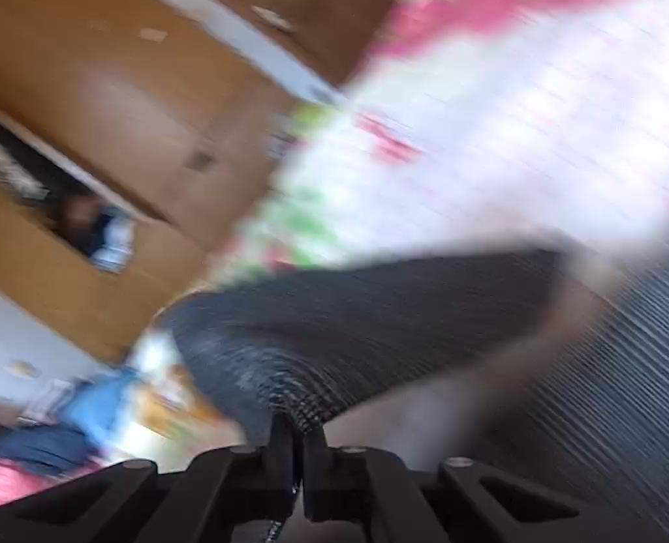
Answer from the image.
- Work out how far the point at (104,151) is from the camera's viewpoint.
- around 209.3 centimeters
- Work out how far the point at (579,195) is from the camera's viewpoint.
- around 30.3 centimeters
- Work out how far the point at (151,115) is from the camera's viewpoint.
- around 210.4 centimeters
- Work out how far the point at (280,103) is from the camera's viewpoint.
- around 224.8 centimeters
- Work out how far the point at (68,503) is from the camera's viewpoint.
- around 6.3 centimeters
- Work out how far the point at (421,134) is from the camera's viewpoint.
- around 59.5 centimeters
